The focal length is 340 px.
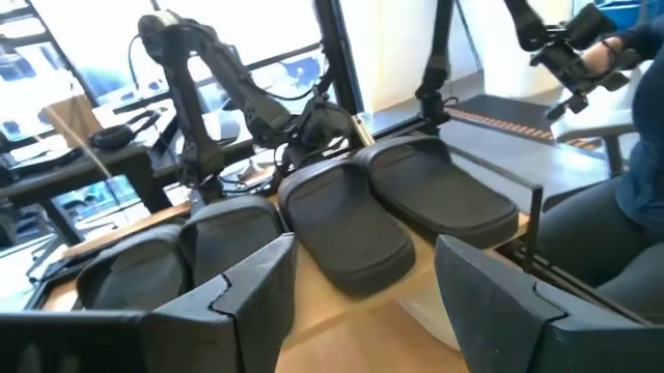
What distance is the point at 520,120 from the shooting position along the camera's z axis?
108.00 inches

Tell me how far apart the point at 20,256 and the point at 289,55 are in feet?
9.06

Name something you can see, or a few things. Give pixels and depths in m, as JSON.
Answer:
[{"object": "black slides", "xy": [353, 228], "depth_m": 0.304}]

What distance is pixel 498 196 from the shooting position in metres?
0.28

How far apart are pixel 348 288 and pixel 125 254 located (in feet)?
0.78

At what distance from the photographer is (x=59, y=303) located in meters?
0.63

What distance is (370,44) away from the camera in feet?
10.75

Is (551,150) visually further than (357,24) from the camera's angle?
No

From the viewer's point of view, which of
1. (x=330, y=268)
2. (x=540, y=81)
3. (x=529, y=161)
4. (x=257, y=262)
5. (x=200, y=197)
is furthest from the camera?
(x=540, y=81)

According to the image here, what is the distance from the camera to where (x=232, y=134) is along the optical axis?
3.492ft

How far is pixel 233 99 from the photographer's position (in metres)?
0.59

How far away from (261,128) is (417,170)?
0.34m

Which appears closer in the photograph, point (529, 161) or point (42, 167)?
point (42, 167)

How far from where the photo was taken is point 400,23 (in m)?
3.29

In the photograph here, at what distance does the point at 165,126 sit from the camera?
1.10m

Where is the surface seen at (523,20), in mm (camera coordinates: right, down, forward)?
(383, -346, 676)

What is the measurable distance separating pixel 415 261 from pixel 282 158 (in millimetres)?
413

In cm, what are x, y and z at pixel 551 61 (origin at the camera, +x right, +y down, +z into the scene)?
(42.5, -25.2, 65.2)
